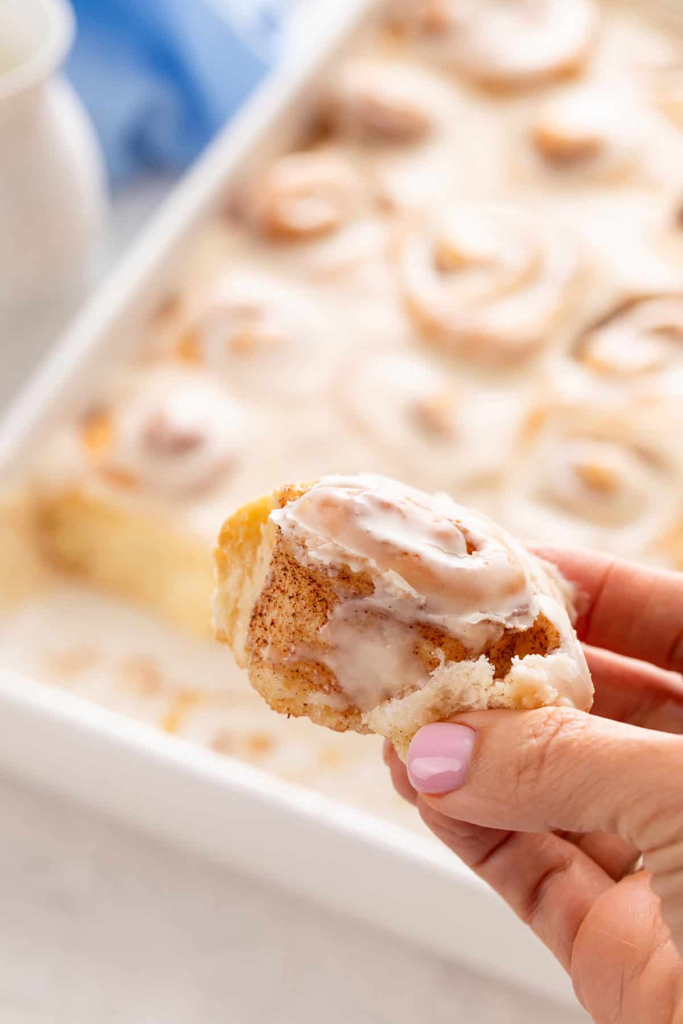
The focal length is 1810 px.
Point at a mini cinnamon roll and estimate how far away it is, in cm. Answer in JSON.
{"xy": [389, 609], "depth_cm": 33.8}
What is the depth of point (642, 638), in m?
0.403
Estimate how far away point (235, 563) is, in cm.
36.6
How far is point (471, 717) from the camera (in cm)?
33.3
